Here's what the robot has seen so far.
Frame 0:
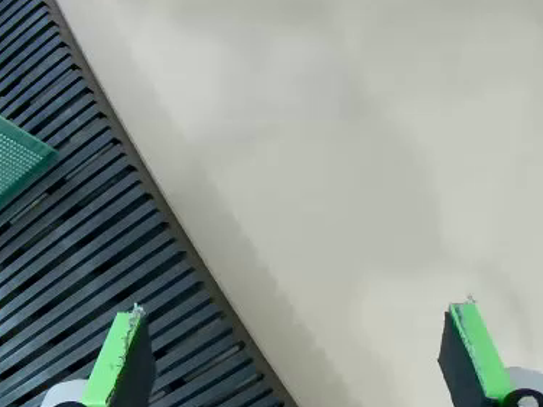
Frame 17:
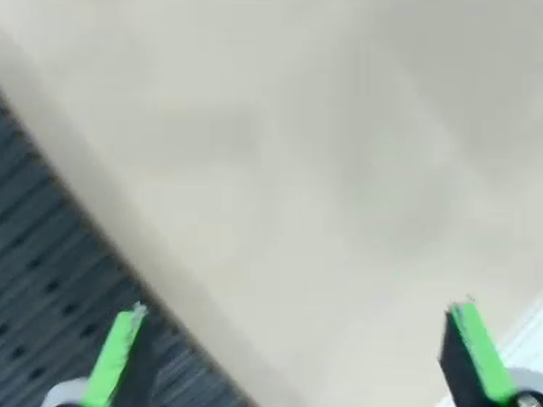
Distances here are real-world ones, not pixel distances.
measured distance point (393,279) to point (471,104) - 130 mm
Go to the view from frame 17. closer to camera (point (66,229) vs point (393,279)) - point (66,229)
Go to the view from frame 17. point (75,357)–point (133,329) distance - 167 mm
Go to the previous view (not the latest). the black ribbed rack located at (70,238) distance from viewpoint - 237 mm
